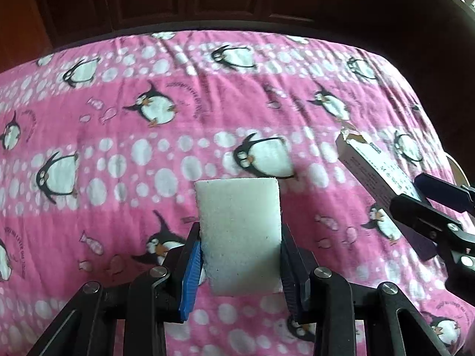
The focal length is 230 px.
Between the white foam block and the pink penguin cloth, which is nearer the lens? The white foam block is in front.
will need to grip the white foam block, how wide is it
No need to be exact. 38 millimetres
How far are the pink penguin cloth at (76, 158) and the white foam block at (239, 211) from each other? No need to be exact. Straight line: 166 millimetres.
